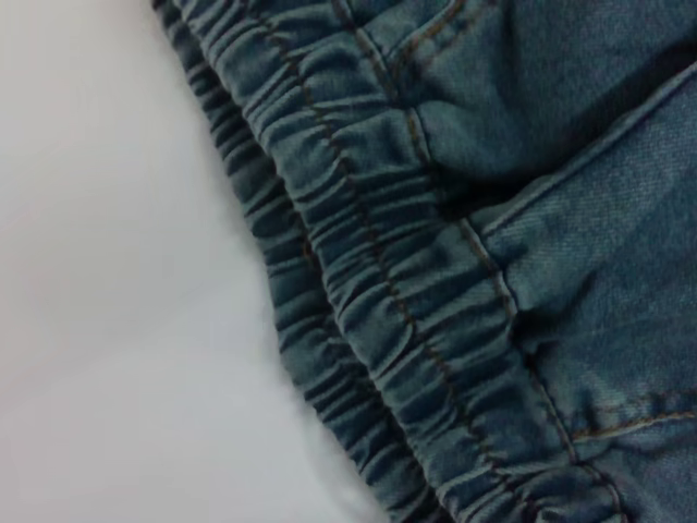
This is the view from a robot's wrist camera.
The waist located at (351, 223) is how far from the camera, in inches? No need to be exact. It's roughly 7 inches from the lens.
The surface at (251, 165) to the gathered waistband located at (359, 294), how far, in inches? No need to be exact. roughly 2 inches
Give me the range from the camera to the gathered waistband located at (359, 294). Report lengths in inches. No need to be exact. Close to 7 inches.
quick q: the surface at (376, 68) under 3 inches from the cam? no
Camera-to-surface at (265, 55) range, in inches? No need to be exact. 7 inches, roughly.
